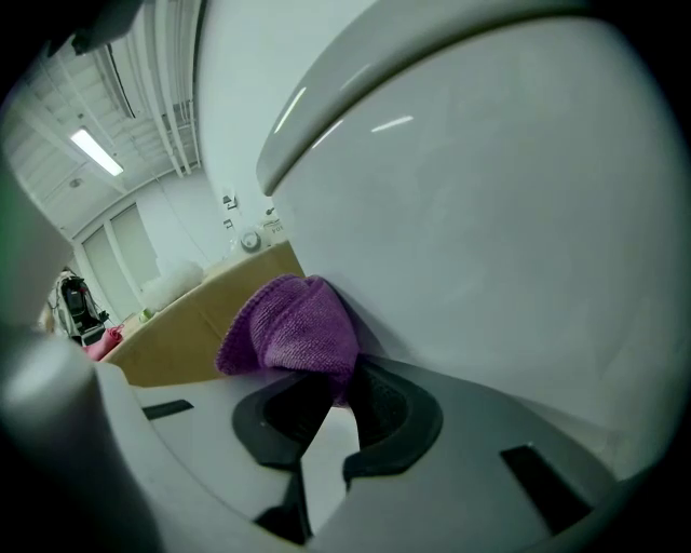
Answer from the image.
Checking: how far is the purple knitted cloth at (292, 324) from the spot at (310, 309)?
14 millimetres

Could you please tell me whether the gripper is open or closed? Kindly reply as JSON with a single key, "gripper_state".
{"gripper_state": "closed"}

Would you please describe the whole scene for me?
This is a fisheye view from a gripper in a room with white walls and a white ceiling with exposed beams or pipes. A purple textured cloth is at the dark fingertips, beside a large, glossy, pale grey or white surface that fills much of the right side. In the background there is a tan surface with a few items along its edge, and a black and grey object is visible at the far left.

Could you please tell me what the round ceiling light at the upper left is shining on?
The lit ceiling light at the upper left is actually a long rectangle rather than round, and I can't tell what in particular it is shining on.

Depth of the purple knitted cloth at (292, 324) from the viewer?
89 millimetres

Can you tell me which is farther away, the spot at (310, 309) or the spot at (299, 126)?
The spot at (310, 309)

